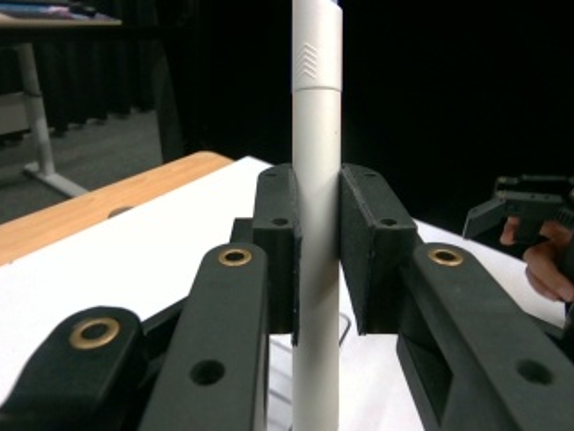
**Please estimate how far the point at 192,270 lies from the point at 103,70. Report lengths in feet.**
8.1ft

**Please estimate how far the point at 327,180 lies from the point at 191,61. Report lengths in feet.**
4.8ft

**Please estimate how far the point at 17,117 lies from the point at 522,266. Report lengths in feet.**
6.2ft

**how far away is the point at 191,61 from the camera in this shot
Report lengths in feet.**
4.6ft

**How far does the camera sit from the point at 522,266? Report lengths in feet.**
1.7ft

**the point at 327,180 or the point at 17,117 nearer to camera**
the point at 327,180

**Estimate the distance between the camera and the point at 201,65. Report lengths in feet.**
4.4ft

